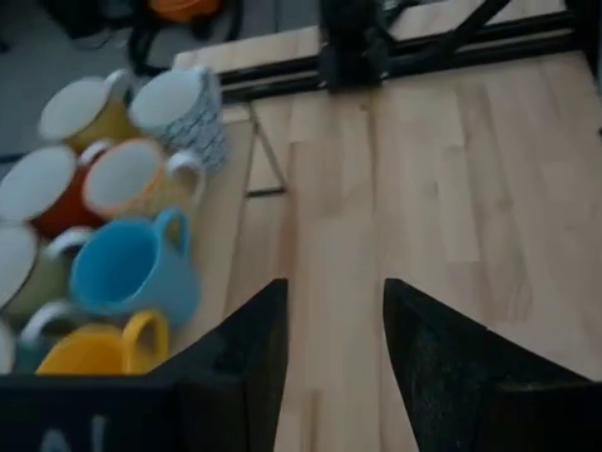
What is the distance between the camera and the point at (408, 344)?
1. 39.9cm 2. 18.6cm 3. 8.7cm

3

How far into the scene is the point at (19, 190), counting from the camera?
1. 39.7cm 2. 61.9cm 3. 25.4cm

1

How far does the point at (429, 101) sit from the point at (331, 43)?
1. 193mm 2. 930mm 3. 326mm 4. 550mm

1

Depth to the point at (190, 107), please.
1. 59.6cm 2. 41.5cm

2

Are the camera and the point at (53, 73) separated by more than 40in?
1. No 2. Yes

2

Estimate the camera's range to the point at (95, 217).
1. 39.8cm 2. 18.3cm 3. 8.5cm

1

